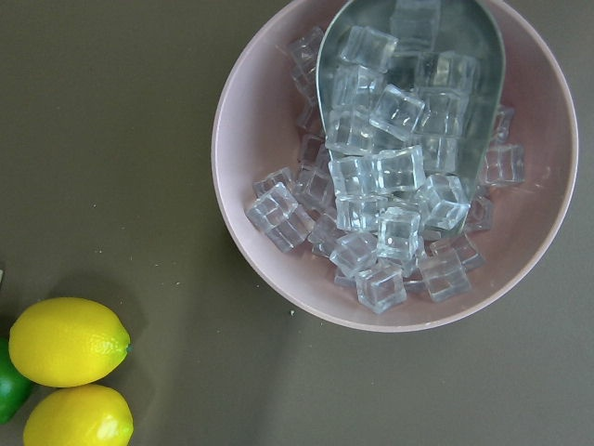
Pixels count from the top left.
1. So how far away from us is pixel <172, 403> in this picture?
Approx. 36.6 centimetres.
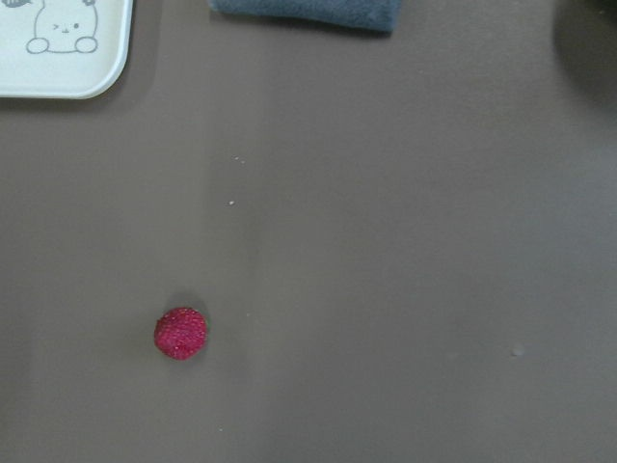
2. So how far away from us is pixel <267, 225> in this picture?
Approx. 30.3 centimetres.
